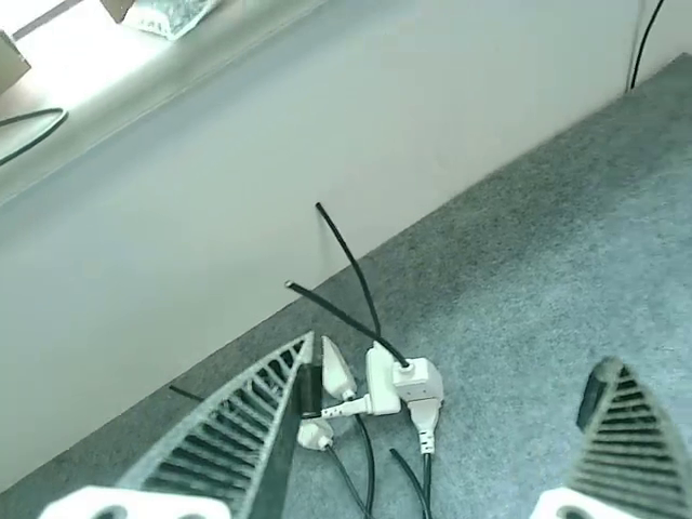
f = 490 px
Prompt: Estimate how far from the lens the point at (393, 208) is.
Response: approx. 46.8 centimetres

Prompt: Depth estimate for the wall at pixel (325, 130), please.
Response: approx. 38.1 centimetres

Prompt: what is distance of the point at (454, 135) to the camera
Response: approx. 44.0 centimetres

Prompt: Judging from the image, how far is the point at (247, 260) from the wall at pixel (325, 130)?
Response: approx. 13.5 centimetres

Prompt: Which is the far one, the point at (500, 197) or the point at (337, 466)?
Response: the point at (500, 197)

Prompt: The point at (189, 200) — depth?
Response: approx. 37.1 centimetres

